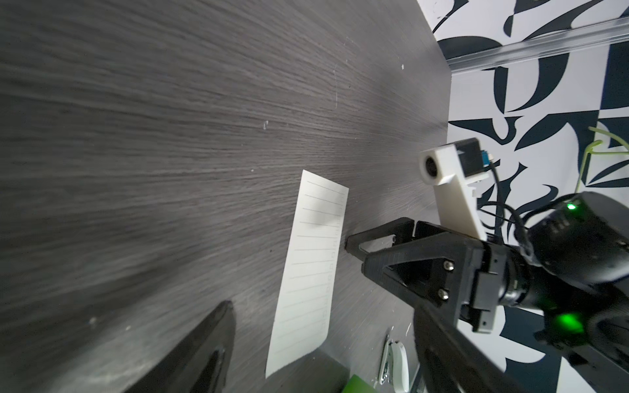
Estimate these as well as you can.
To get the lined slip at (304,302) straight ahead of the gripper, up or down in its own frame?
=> Down
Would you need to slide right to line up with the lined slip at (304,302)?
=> No
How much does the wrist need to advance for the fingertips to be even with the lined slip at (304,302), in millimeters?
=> 60 mm
